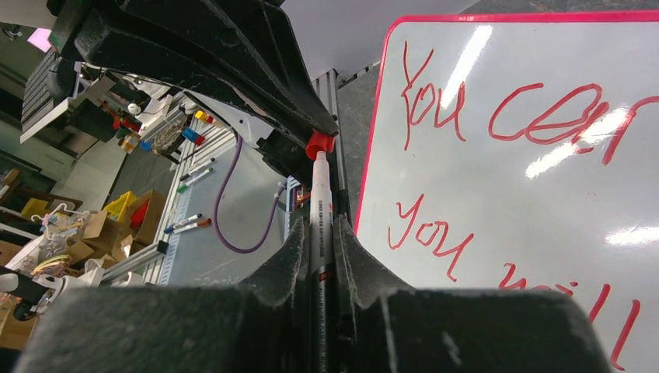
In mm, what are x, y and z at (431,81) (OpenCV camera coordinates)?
(93, -95, 299)

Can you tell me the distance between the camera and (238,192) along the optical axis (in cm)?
75.5

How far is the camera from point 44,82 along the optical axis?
0.723 m

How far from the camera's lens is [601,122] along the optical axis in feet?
0.656

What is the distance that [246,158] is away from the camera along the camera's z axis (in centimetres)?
81.4

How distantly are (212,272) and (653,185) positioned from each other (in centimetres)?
64.7

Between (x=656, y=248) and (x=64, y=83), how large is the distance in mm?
846

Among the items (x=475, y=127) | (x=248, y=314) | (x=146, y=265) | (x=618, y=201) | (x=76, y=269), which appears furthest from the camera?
(x=76, y=269)

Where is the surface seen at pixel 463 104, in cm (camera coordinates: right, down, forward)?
(11.2, -6.9, 27.6)

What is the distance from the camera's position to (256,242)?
627 mm

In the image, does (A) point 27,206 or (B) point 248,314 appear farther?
(A) point 27,206

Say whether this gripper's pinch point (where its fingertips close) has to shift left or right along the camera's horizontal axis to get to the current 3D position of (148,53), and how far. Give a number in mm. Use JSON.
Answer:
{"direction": "left", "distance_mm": 74}

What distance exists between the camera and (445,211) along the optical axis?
304 mm

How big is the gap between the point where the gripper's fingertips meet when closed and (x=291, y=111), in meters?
0.068

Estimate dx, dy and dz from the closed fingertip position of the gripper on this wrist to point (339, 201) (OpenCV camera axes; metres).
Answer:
(0.022, 0.006, 0.403)

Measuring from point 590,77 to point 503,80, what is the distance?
54 mm

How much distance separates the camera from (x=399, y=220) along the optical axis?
0.355 m

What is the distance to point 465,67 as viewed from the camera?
270mm

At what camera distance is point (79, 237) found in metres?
2.599

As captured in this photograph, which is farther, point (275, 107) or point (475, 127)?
point (475, 127)

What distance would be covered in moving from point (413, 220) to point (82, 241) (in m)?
2.990

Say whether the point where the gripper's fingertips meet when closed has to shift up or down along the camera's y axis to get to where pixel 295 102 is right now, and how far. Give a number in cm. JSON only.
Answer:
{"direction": "up", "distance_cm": 6.2}

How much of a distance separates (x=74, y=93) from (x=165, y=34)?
2.105ft

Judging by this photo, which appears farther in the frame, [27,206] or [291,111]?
[27,206]

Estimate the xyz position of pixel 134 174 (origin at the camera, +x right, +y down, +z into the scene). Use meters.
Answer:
(-2.324, -0.161, 4.004)

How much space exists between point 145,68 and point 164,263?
74.8 centimetres

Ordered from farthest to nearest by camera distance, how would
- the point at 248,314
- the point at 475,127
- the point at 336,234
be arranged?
the point at 475,127 → the point at 336,234 → the point at 248,314
